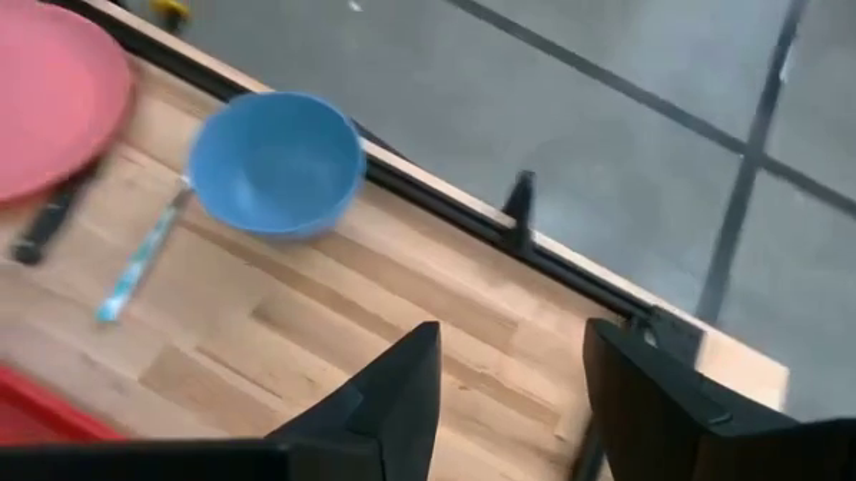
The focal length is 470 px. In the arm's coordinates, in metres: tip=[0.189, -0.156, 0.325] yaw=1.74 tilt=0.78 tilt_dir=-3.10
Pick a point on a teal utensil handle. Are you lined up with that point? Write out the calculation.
Teal utensil handle: pixel (109, 309)
Where the gripper would land, going straight down: (433, 432)
Gap right in the image ≈ -0.287 m
Gap up in the image ≈ 0.096 m
Image right, in the arm's axes = (cos(yaw), sin(yaw)) = (cos(1.74), sin(1.74)) = (-0.168, 0.986)
Image up, in the arm's axes = (-sin(yaw), cos(yaw)) = (-0.986, -0.168)
Move = gap right · image right + gap up · image up = -0.287 · (-0.168, 0.986) + 0.096 · (-0.986, -0.168) = (-0.046, -0.299) m
New position = tip + move = (0.189, -0.156) + (-0.046, -0.299) = (0.143, -0.455) m
Distance to move = √((-0.046)² + (-0.299)²) = 0.303 m
Lined up (within 0.02 m)? 0.303 ≥ 0.02, so no
